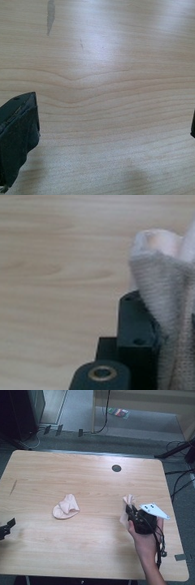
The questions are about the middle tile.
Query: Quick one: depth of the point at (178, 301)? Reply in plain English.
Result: It's 9.1cm away.
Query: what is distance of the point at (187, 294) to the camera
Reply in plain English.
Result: 9.1cm, roughly.
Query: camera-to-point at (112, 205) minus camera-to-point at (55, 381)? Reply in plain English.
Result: It's 14.2cm farther away.
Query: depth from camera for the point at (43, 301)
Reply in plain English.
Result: Estimated at 29.7cm.
